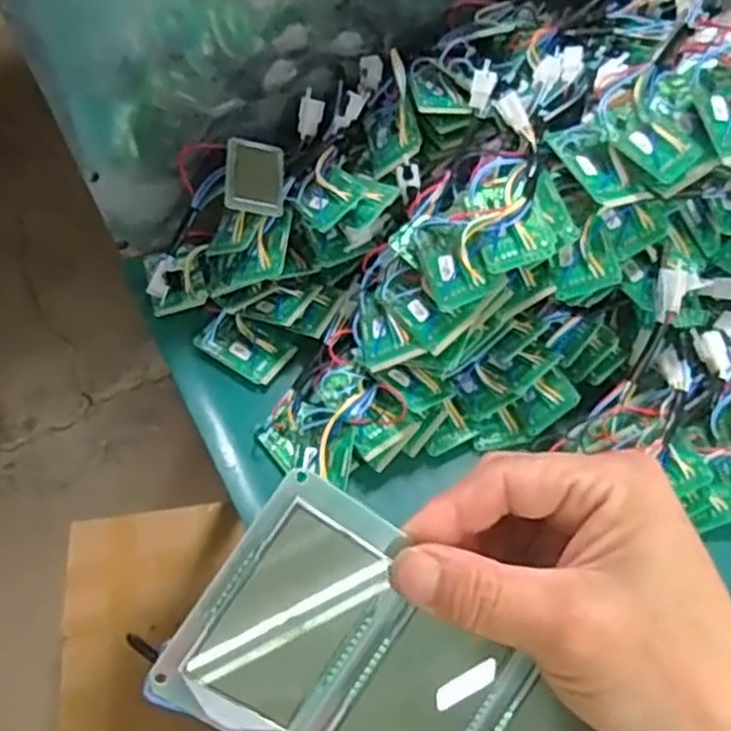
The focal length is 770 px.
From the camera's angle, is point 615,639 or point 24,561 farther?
point 24,561

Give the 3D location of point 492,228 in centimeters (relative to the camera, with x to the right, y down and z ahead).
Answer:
(9.3, -10.1, 56.9)

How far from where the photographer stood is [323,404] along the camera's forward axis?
0.62 meters

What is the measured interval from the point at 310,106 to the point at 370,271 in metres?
0.16

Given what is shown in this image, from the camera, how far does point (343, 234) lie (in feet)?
2.11

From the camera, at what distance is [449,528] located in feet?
0.76

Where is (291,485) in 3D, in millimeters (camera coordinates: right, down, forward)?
(-21, 34, 220)

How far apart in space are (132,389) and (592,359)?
46.75 inches

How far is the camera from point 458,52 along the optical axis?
66.0cm

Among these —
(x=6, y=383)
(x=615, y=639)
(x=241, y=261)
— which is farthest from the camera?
(x=6, y=383)

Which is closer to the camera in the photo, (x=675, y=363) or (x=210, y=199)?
(x=675, y=363)

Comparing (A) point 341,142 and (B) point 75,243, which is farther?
(B) point 75,243

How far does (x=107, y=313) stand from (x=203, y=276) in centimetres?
101.7

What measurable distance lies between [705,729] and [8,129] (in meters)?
1.92

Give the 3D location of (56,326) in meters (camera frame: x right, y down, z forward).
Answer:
(-0.674, -0.086, 1.662)

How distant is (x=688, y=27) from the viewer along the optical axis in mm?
624

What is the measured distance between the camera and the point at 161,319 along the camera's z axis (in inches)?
27.15

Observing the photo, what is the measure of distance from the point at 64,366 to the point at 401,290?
1.22 meters

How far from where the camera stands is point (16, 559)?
1.43 m

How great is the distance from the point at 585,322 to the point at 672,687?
17.68 inches

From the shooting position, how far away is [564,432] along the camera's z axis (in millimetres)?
610

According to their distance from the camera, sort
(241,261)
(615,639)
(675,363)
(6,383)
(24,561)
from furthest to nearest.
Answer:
(6,383), (24,561), (241,261), (675,363), (615,639)

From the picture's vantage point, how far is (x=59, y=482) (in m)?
1.50
